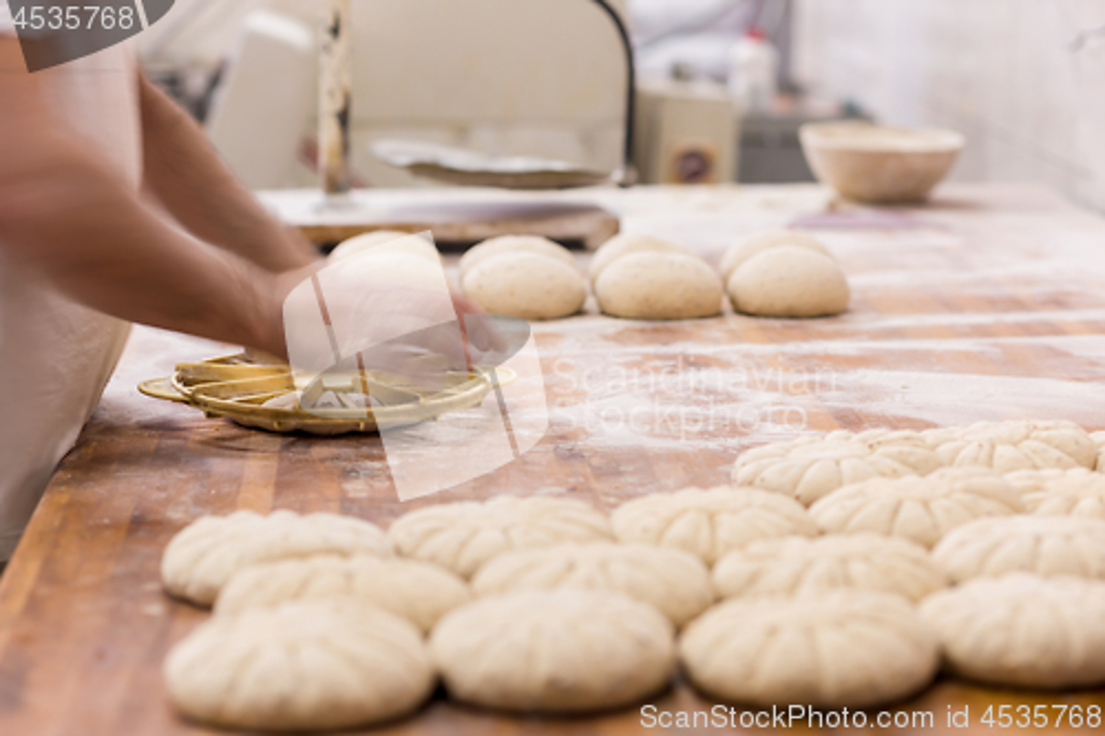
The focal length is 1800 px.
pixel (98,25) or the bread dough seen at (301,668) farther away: pixel (98,25)
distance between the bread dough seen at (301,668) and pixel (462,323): 37.0 cm
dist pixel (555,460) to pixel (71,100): 32.0 cm
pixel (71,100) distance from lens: 91.7 cm
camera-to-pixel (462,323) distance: 106.4 cm
